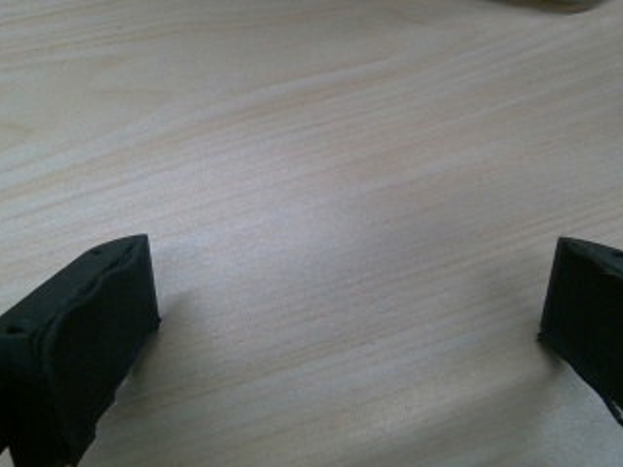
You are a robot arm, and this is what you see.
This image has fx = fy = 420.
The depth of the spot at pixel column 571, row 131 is 12.5 centimetres.
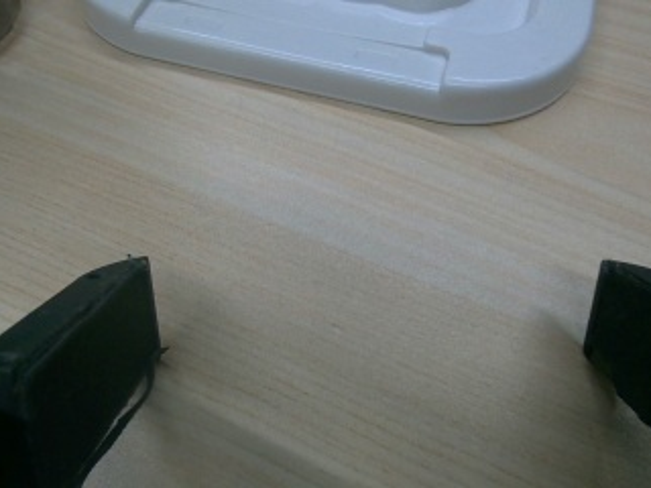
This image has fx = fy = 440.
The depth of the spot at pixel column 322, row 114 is 12.8 centimetres.
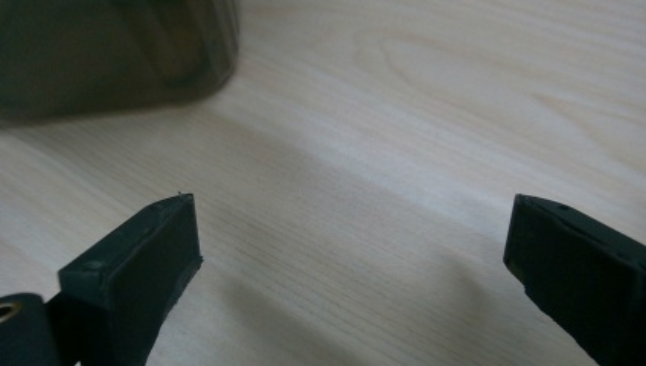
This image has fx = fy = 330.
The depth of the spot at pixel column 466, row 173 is 12.4 centimetres.
